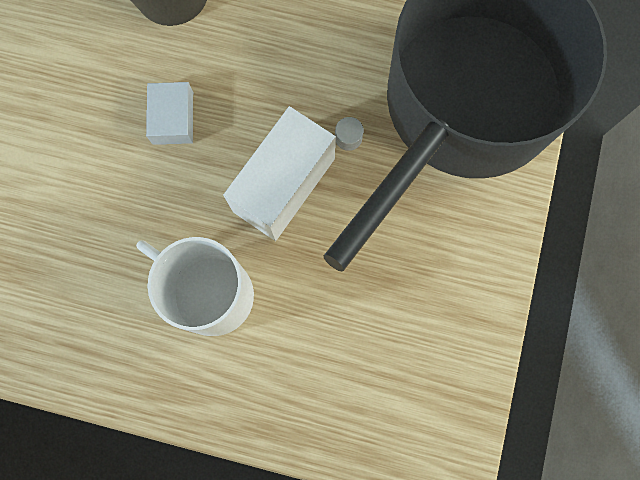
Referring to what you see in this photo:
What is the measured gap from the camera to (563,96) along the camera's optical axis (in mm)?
716

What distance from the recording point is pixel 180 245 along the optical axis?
1.979ft

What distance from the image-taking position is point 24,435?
3.503ft

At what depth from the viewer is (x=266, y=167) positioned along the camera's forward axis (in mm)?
643

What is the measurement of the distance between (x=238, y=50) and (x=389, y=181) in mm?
278

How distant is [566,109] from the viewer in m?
0.695

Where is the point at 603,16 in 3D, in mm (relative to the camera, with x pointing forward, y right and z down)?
(1516, 655, -516)

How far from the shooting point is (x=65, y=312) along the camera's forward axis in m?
0.690

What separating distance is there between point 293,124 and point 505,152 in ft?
0.678

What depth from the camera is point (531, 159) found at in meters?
0.698

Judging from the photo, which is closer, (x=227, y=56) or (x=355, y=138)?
(x=355, y=138)

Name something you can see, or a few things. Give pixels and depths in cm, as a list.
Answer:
- box (169, 113): 70.2 cm
- block (281, 173): 64.2 cm

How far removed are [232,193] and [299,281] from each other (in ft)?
0.403

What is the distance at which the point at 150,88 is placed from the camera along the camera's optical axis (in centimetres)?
70.8

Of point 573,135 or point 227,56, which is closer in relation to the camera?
point 227,56

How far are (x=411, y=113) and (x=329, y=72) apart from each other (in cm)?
14.3

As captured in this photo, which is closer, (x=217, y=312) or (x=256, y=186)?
(x=256, y=186)

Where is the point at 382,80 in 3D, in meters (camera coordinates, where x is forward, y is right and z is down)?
(0.738, 0.070, -0.179)
